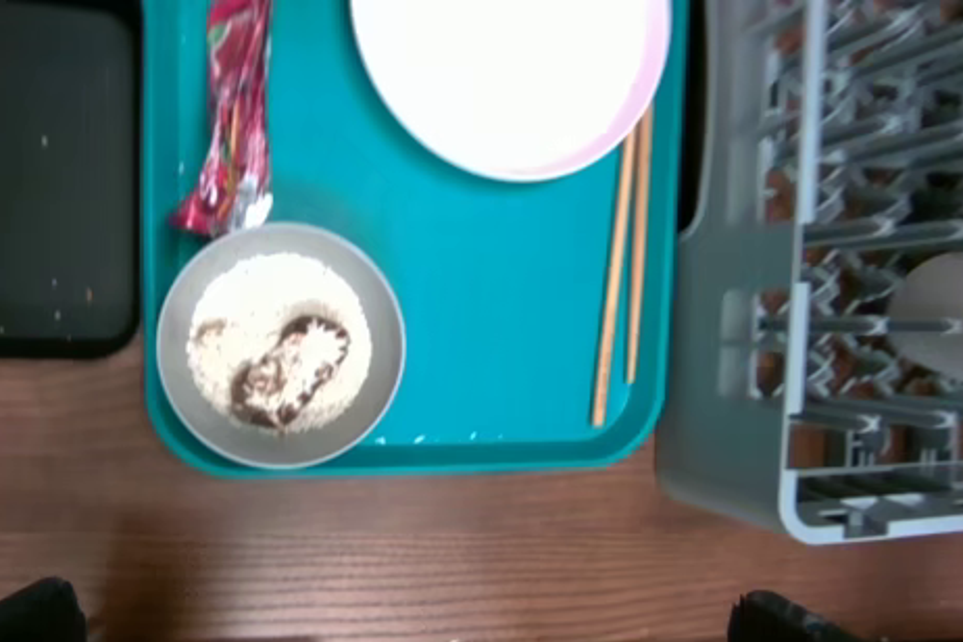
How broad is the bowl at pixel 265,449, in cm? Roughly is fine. 12 centimetres
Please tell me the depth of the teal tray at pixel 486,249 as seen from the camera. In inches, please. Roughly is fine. 16 inches
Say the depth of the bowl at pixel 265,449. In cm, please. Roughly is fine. 34 centimetres
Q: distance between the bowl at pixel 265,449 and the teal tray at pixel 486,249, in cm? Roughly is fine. 17 centimetres
